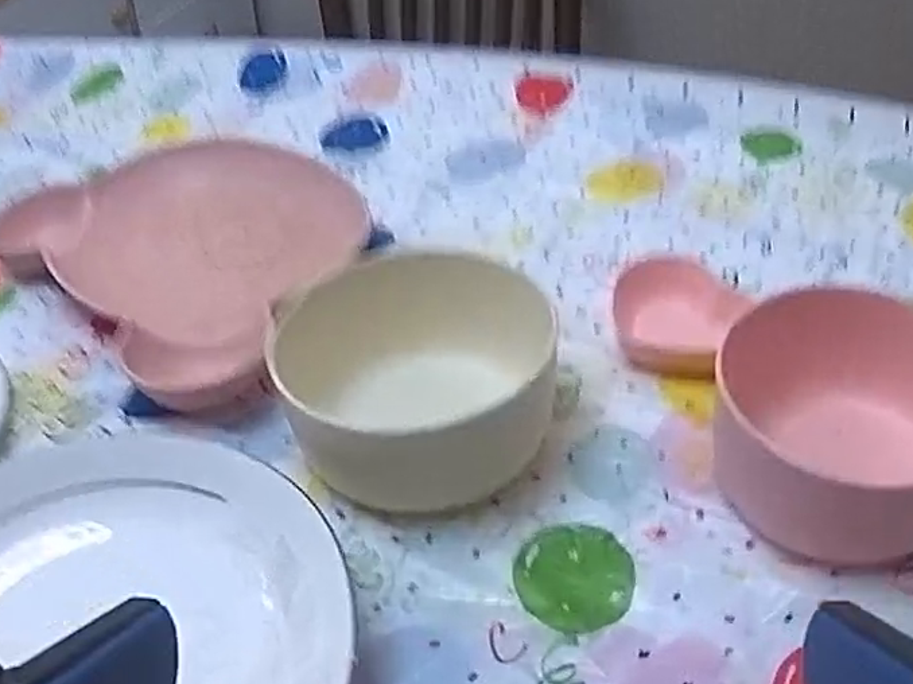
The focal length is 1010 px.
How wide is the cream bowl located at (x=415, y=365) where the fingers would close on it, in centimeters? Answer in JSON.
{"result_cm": 11.0}
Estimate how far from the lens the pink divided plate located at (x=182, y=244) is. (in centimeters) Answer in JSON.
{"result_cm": 54.3}
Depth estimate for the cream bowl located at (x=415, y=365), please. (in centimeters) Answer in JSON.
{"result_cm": 44.1}
